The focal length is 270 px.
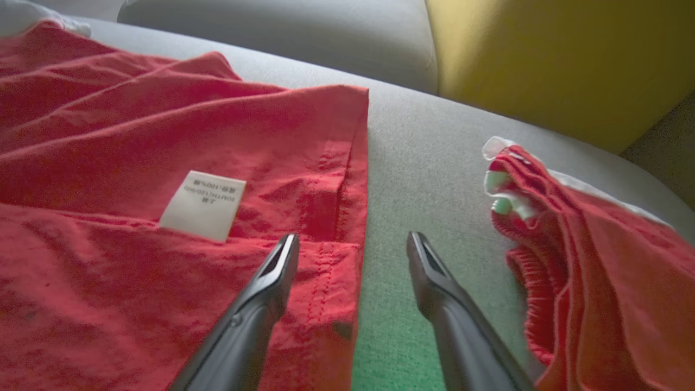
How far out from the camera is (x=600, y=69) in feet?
1.123

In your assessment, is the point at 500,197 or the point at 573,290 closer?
the point at 573,290

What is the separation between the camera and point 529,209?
0.434 feet

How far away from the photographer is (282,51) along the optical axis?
1.469ft

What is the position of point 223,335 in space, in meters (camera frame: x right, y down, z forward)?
(-0.029, 0.034, 0.064)

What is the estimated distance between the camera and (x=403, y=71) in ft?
1.544

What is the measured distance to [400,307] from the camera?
0.129 metres

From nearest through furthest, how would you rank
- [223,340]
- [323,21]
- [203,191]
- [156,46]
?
[223,340]
[203,191]
[156,46]
[323,21]

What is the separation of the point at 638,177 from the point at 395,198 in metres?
0.376

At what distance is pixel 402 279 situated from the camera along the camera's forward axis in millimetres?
138

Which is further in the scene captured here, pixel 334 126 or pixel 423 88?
pixel 423 88

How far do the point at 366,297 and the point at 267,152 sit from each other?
0.332 feet

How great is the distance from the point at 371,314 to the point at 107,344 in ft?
0.328

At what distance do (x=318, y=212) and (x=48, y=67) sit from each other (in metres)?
0.200

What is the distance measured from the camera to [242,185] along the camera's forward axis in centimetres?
14.2

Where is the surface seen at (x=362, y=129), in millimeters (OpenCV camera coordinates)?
(11, -48, 197)

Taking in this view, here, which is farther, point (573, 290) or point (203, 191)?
point (203, 191)

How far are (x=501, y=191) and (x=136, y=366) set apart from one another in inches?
6.99

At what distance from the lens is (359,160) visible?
0.583 ft

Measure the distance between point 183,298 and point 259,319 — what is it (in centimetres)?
5.0

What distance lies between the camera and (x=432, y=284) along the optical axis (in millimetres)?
80

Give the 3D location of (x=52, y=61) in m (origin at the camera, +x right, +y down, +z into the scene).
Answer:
(-0.211, -0.097, 0.181)

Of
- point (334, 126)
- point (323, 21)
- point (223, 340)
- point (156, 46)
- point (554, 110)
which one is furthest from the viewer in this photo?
point (323, 21)
